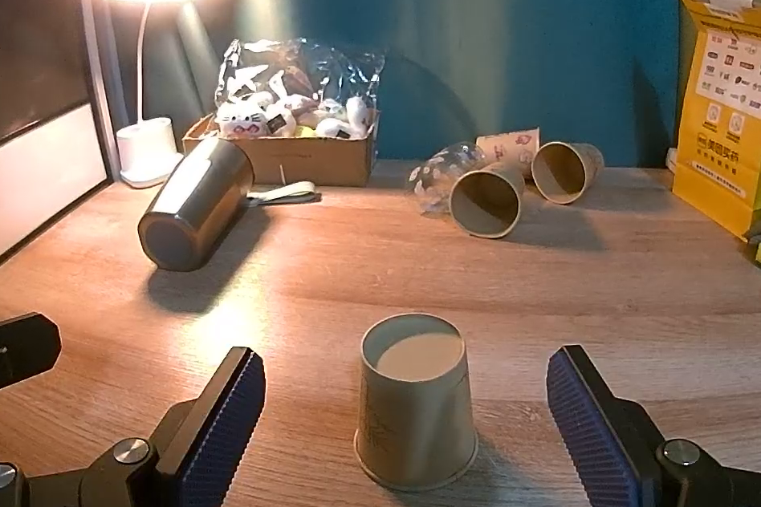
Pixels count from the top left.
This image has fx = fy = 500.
Let me know the depth of the cardboard box seen at (281, 161). (Unit: centimetres) Round it. Spell it out.
sixty-one centimetres
For my lab report, what is the width of the brown paper cup seen at (414, 440)? (Unit: centimetres) Round it. Spell it out.
six centimetres
Hey, which is nearer the camera, the yellow paper bag seen at (740, 117) or the brown paper cup seen at (414, 440)?
the brown paper cup
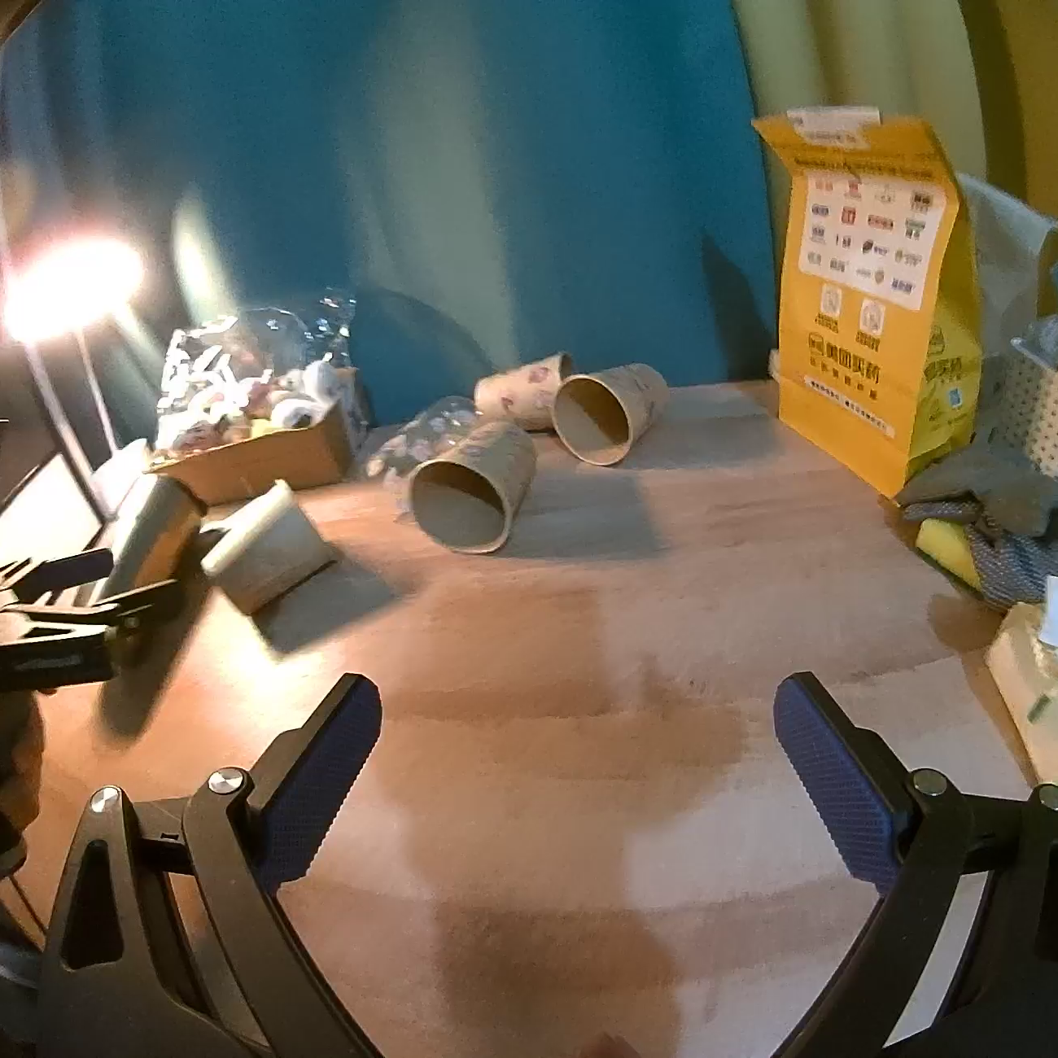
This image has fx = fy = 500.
Let me know the depth of the brown paper cup seen at (605, 413). (Unit: centimetres) Round it. Spell it out.
forty centimetres
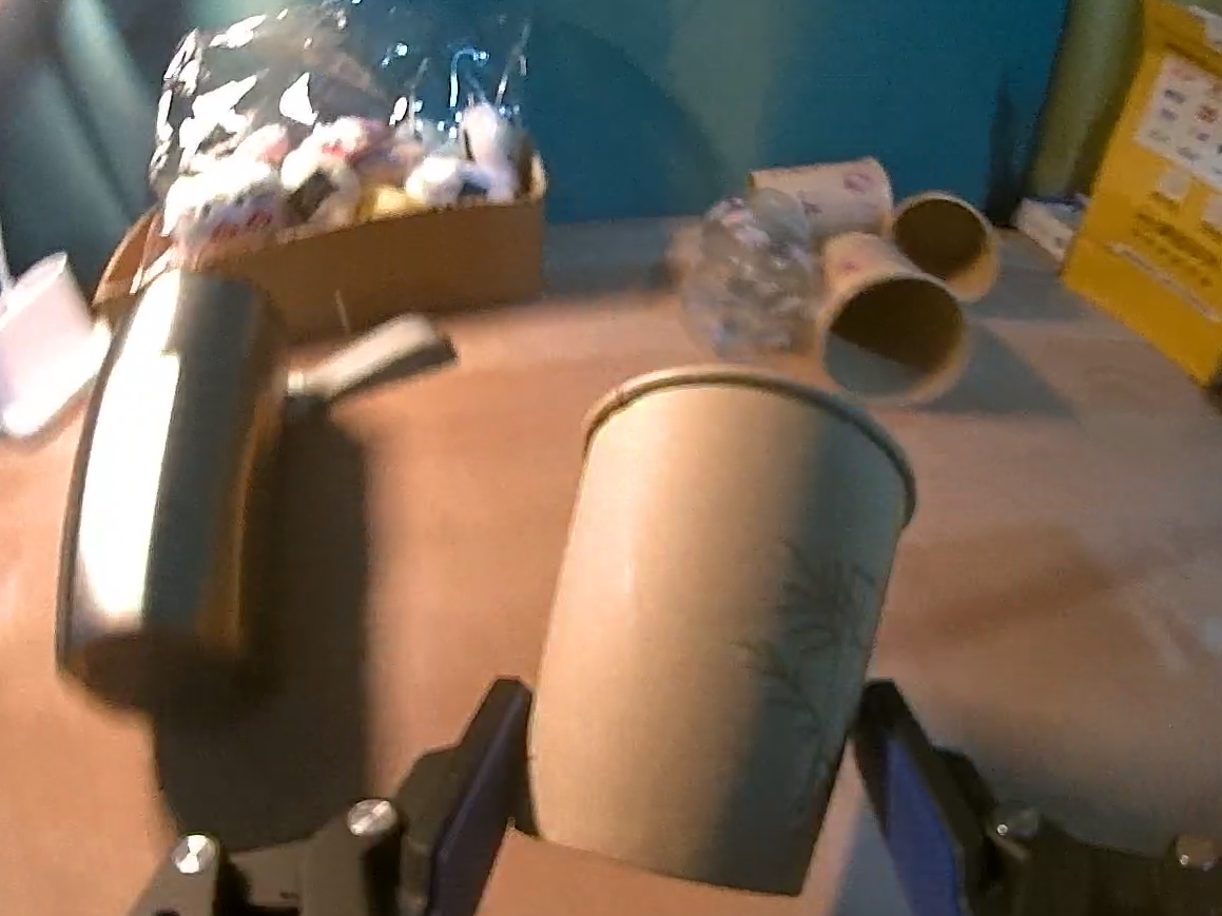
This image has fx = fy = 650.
Let me know the depth of the yellow box seen at (1181, 287). (Unit: centimetres) Round it. Spell it out.
thirty-four centimetres
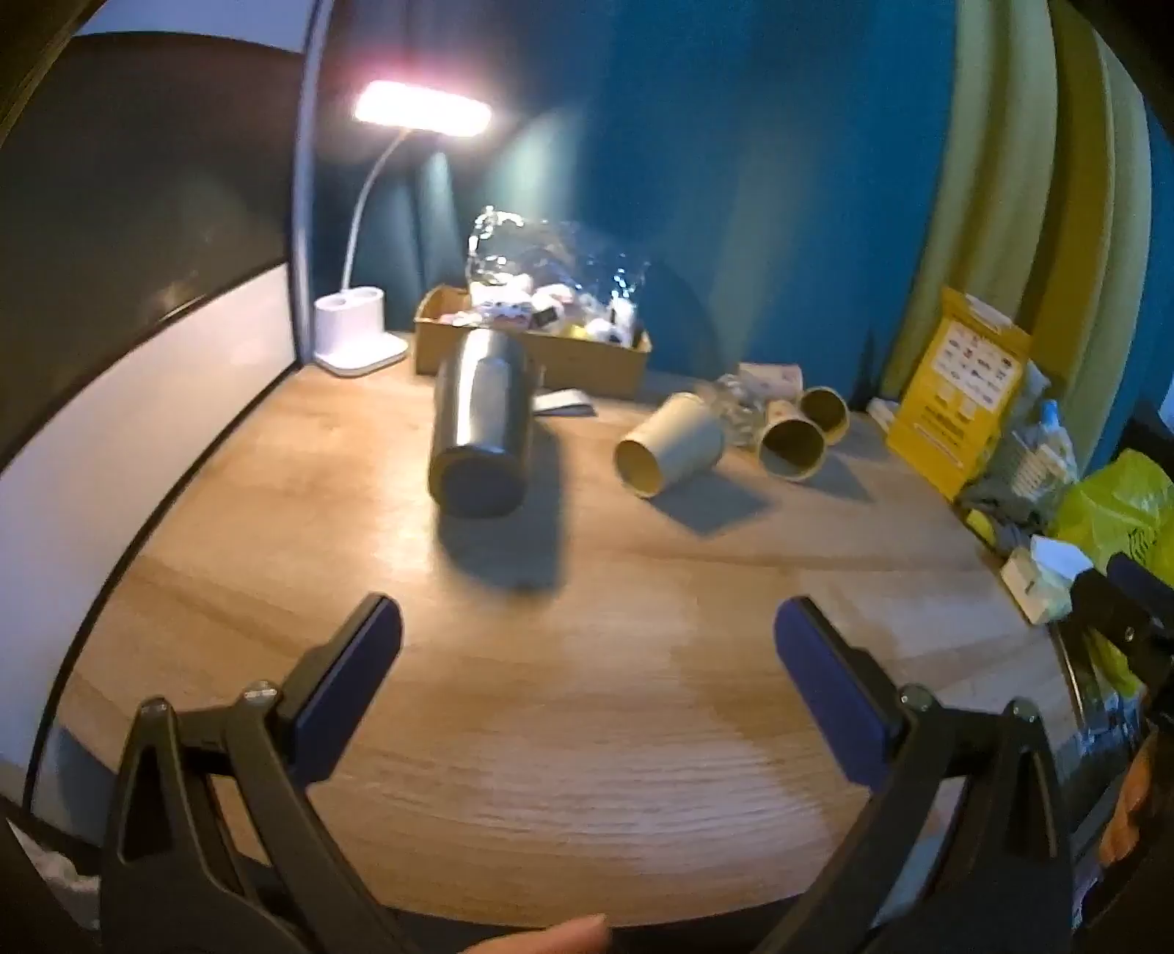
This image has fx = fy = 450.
Let me know the depth of the plain beige paper cup seen at (821, 405). (Unit: centimetres) Round it. Spell it out.
fifty-two centimetres
